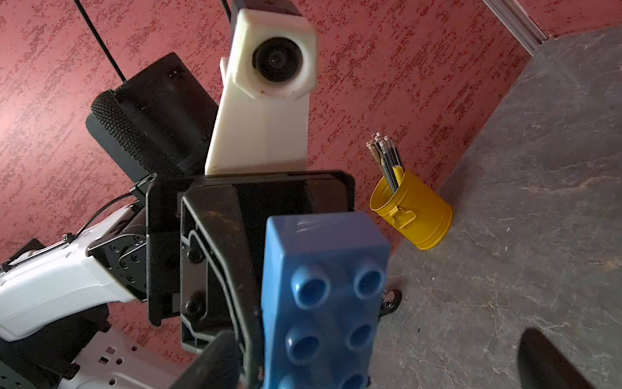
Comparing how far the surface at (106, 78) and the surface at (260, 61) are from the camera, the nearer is the surface at (260, 61).
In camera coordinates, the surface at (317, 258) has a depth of 100 mm.
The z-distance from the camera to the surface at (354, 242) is 104 mm.
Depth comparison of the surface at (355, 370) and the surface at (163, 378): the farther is the surface at (163, 378).
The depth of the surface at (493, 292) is 459 mm.
